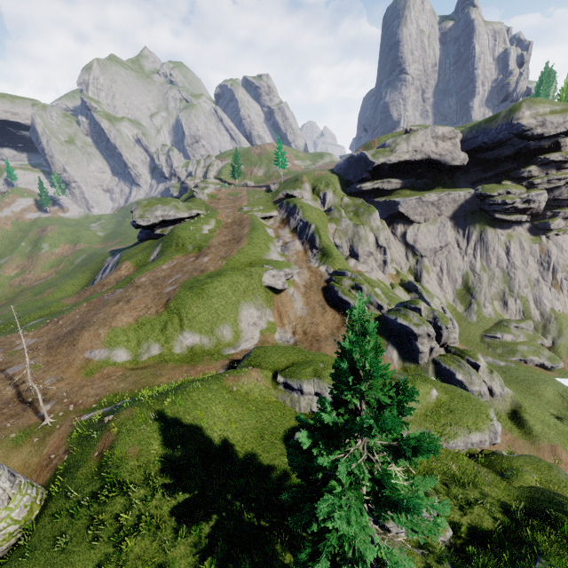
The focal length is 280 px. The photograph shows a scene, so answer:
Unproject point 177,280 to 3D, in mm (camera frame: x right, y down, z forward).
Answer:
(-13444, -506, 36000)

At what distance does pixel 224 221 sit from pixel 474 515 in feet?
163

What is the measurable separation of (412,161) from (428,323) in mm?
42964

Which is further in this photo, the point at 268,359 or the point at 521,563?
the point at 268,359

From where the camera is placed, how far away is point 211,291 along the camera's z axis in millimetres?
32750

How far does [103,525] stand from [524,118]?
79801mm

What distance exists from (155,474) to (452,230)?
67244 millimetres

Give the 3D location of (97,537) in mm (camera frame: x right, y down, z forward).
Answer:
(-8562, 11612, 13016)

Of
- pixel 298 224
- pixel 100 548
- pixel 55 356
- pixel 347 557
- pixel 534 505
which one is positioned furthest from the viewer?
pixel 298 224

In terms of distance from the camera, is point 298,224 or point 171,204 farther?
point 171,204

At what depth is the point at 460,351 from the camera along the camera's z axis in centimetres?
3083

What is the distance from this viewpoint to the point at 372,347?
28.4 ft

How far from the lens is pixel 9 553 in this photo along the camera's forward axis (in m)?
13.2

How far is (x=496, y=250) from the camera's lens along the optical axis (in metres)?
59.5

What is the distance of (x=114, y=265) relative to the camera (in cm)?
5441

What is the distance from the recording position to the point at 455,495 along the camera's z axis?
573 inches

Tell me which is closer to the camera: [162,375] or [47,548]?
[47,548]

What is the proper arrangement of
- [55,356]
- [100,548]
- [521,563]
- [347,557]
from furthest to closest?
[55,356] → [100,548] → [521,563] → [347,557]

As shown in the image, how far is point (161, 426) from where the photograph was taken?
17.1m

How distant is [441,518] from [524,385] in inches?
1742

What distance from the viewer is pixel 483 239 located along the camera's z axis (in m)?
59.9

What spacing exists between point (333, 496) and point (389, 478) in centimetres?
190

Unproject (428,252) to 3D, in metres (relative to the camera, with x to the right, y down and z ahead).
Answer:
(30.60, -6.68, 60.25)
